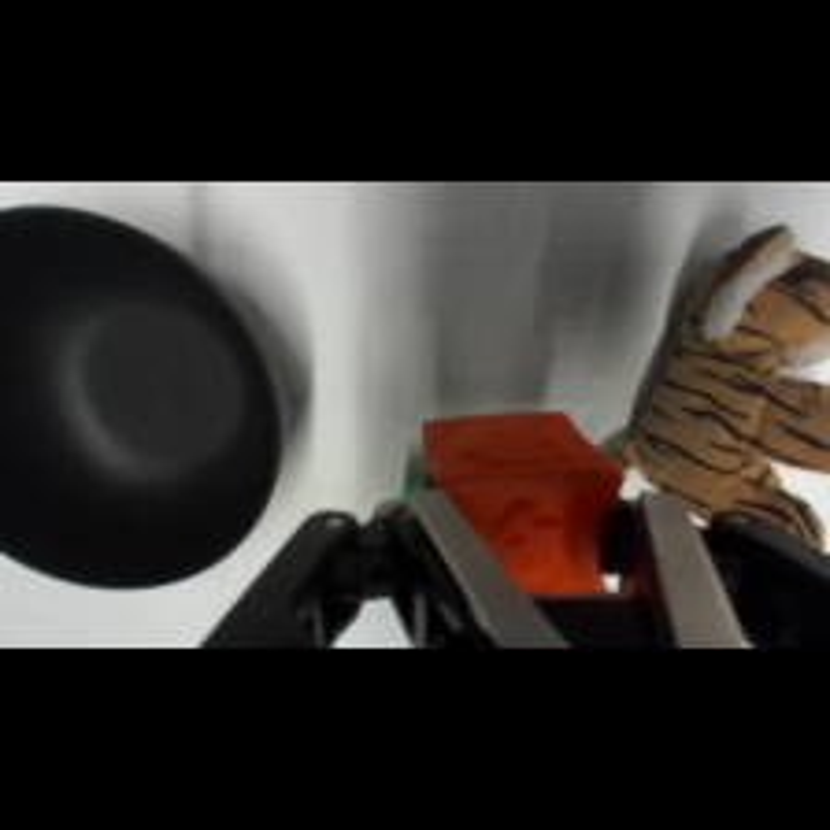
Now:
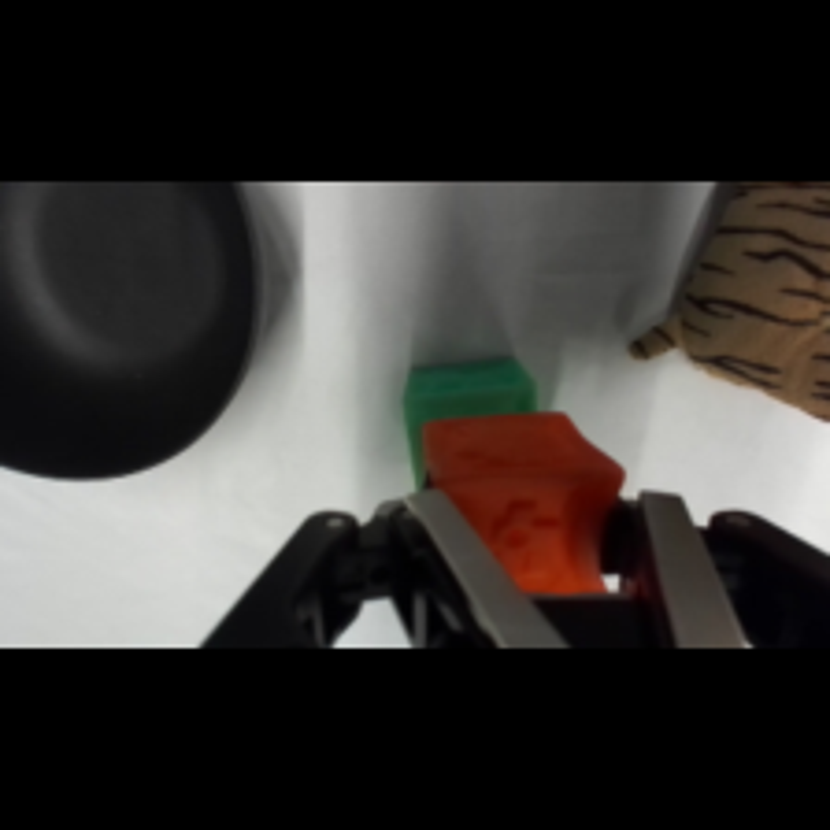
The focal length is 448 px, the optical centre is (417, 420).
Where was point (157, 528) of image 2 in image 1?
[176, 609]
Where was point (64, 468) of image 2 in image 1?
[107, 579]
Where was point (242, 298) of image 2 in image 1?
[261, 421]
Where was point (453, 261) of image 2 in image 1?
[443, 391]
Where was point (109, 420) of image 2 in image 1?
[142, 527]
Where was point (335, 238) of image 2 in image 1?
[341, 372]
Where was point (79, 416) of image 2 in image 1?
[116, 524]
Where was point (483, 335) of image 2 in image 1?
hidden
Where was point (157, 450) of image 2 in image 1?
[188, 563]
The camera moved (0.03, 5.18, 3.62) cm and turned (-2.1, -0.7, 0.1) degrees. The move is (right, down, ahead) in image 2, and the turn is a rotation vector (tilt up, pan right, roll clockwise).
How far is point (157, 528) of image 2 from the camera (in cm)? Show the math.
In image 1: (176, 609)
Lens distortion: small
With the camera's turn undone = (176, 609) rotated by (2.1, 0.7, -0.1) degrees = (187, 589)
Disparity in y = 589 - 528 = 61 px
Pixels from centre = 589 - 420 = 169 px
Depth = (focal length * move down - pixels from centre * move ahead) / disparity = (448 * 5.18 - 169 * 3.62) / 61 = (2320.64 - 611.78) / 61 = 1708.86 / 61 = 28.0 cm
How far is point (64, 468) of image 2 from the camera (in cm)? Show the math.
In image 1: (107, 579)
Lens distortion: small
With the camera's turn undone = (107, 579) rotated by (2.1, 0.7, -0.1) degrees = (119, 560)
Disparity in y = 560 - 468 = 92 px
Pixels from centre = 560 - 420 = 140 px
Depth = (focal length * move down - pixels from centre * move ahead) / disparity = (448 * 5.18 - 140 * 3.62) / 92 = (2320.64 - 506.8) / 92 = 1813.84 / 92 = 19.7 cm
